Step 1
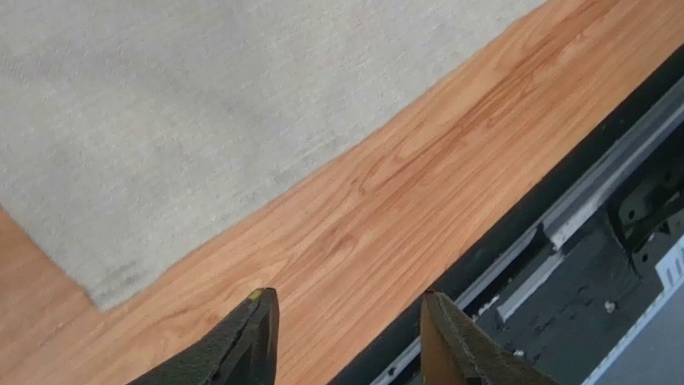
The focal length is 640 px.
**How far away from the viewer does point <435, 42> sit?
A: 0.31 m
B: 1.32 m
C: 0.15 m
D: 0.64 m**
A

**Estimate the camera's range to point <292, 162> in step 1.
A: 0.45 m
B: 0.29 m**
B

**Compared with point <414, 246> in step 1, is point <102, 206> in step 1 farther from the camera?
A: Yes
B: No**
B

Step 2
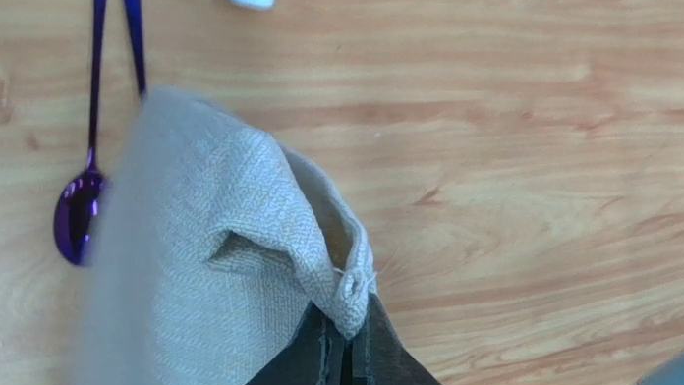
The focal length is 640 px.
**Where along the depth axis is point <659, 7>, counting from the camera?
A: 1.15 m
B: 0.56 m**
B

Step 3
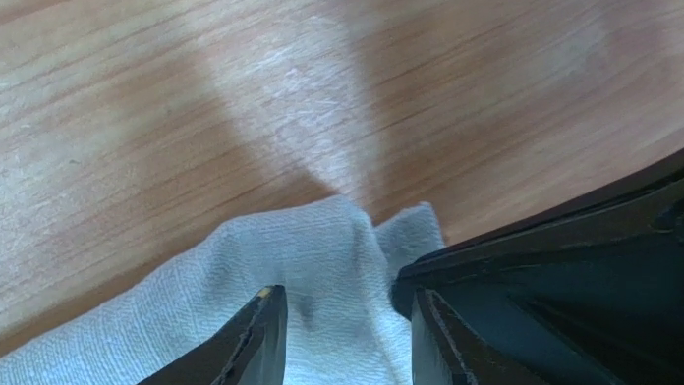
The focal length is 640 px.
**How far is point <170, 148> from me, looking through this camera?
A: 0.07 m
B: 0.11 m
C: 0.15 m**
C

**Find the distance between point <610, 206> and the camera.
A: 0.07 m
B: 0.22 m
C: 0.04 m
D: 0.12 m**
D

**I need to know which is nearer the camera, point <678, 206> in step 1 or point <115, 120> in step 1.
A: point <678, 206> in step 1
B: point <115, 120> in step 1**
B

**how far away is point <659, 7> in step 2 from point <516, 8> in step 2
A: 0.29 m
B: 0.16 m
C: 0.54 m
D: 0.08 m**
B

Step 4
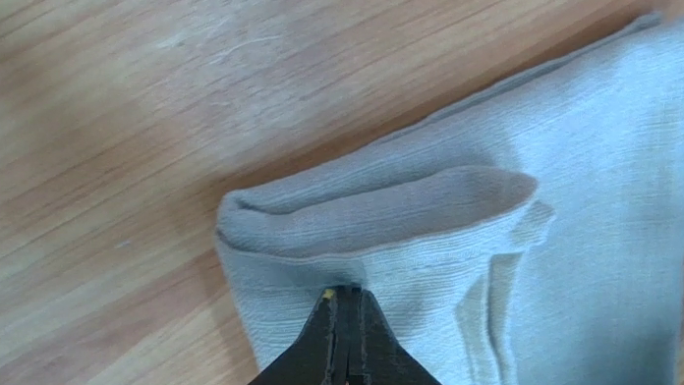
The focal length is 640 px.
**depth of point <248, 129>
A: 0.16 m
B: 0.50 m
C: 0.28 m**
A

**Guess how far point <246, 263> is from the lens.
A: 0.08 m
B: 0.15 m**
B

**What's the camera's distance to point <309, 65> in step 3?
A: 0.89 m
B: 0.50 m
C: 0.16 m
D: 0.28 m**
C

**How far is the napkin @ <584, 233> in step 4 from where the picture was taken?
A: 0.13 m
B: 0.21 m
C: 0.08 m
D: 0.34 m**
B

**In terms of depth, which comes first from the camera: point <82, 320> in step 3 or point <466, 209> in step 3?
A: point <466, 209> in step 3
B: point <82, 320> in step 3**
B

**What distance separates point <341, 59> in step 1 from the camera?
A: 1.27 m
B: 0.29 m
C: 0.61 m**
B

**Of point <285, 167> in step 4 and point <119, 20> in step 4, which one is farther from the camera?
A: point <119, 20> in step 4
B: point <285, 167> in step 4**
B

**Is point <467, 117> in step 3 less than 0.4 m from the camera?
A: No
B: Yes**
B

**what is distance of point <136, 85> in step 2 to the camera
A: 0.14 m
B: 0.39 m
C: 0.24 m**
B

